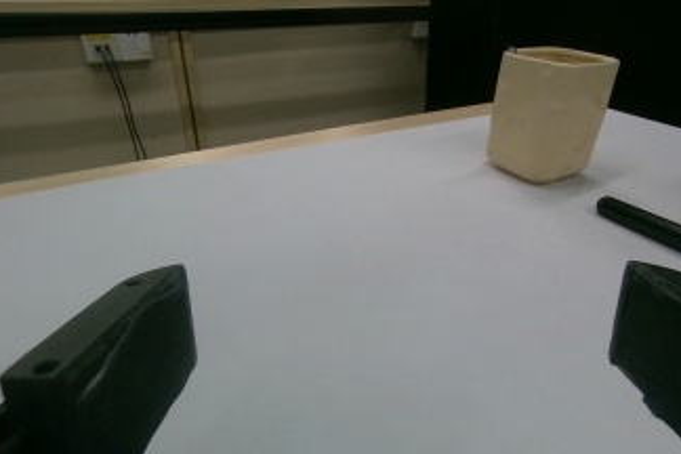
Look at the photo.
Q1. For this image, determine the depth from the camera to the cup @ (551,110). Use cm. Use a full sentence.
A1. Seen from the camera, the cup @ (551,110) lies at a depth of 38.8 centimeters.

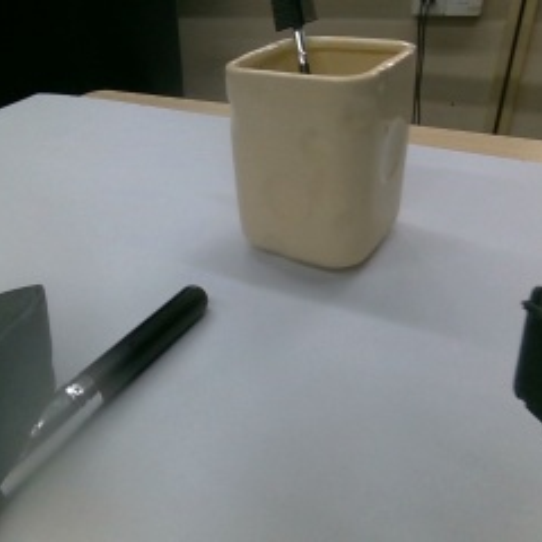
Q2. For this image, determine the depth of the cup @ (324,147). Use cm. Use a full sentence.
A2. Seen from the camera, the cup @ (324,147) lies at a depth of 23.1 centimeters.

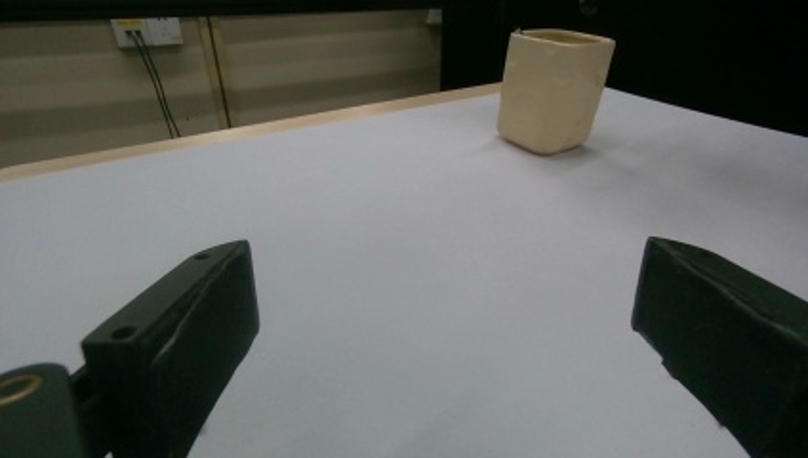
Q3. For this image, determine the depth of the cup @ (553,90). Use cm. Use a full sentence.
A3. Seen from the camera, the cup @ (553,90) lies at a depth of 38.4 centimeters.

